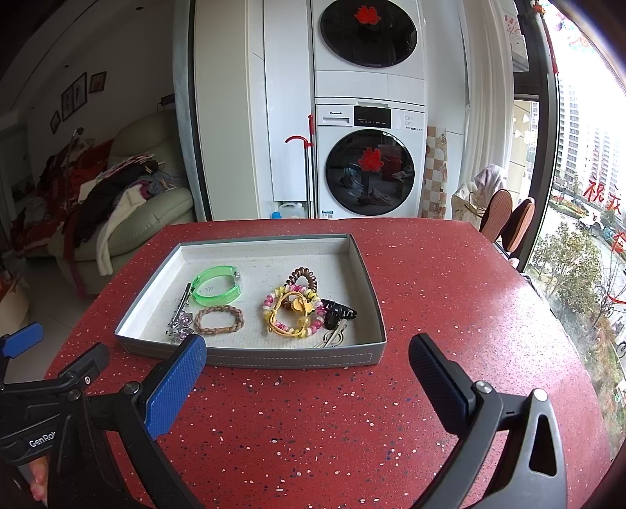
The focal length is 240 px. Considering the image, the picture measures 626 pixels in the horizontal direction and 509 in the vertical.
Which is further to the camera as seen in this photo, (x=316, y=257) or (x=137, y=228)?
(x=137, y=228)

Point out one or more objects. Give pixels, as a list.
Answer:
- window (579,129)

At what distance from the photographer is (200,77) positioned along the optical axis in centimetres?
74.1

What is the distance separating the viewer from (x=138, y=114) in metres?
1.458

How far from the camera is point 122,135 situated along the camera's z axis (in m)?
1.162

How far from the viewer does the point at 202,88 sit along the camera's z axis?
0.773m

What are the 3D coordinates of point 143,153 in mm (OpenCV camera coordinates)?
(-984, -691, 1092)

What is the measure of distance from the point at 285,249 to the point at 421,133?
1140mm

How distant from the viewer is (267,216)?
127.3cm

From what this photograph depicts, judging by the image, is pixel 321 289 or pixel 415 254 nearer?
pixel 321 289

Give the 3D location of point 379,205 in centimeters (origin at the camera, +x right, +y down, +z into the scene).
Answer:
(41.5, -34.8, 128.8)

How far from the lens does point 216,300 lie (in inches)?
10.97

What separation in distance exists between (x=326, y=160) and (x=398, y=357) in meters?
1.168

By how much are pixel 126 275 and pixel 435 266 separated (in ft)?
1.800

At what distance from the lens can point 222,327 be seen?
10.13 inches

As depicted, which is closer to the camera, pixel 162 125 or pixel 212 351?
pixel 212 351

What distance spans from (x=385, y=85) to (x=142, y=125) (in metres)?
1.556

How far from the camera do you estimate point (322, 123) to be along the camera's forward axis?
107.2 cm
